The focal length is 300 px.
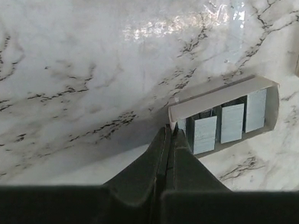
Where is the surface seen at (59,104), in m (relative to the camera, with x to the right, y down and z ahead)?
(-0.037, -0.003, 0.130)

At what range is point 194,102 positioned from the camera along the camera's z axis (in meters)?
0.15

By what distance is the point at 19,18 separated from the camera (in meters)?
0.11

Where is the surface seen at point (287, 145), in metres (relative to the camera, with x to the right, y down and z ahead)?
(0.094, 0.023, 0.197)

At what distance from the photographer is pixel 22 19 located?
109 mm

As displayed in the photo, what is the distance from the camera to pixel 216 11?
0.13 m

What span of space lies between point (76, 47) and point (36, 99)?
2.7 cm

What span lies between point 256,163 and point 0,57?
6.24 inches

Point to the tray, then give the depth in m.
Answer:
[213,93], 0.151 m

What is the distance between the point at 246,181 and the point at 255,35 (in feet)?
0.34

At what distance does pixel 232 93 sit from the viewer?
5.82 inches

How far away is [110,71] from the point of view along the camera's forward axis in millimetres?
130

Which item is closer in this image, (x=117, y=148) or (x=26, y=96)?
(x=26, y=96)

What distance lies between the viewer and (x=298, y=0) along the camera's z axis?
14.2cm

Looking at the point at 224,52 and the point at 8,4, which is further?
the point at 224,52

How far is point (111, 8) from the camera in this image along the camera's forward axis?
0.12 m

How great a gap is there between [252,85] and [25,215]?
13.7cm
